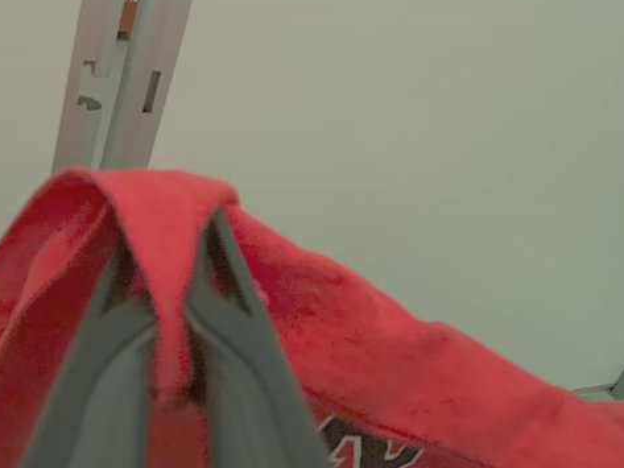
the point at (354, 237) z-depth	25.8 inches.
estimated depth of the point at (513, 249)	31.2 inches.
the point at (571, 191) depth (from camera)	31.0 inches.
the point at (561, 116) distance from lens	27.9 inches.
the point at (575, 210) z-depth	31.8 inches.
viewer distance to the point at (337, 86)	21.7 inches.
